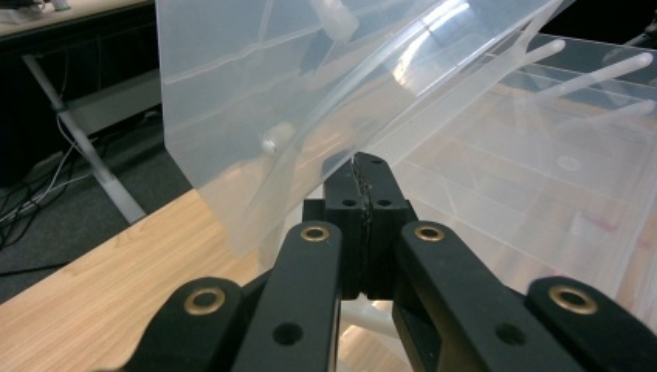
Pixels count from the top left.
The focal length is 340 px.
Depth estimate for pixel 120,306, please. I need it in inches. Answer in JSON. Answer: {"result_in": 12.2}
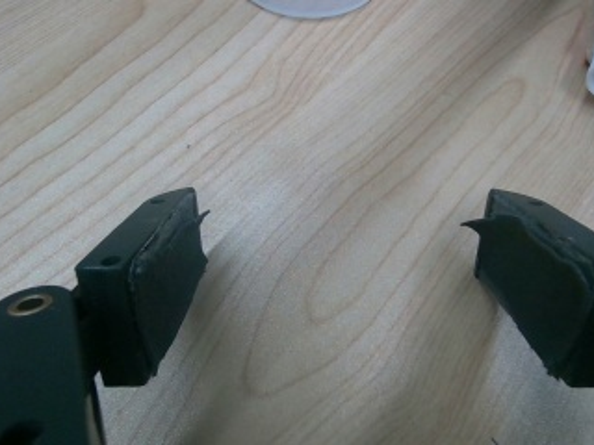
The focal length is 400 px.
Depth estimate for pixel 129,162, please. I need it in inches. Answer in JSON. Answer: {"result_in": 4.7}
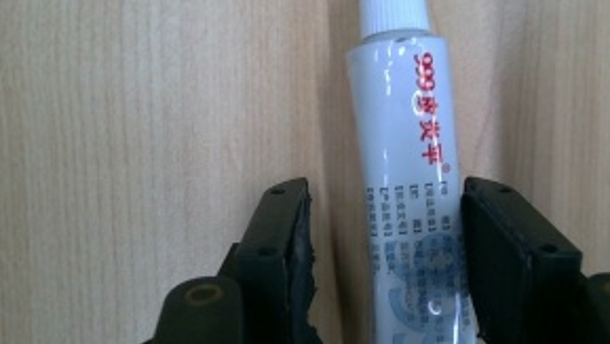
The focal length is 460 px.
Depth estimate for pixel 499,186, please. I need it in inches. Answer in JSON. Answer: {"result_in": 3.2}
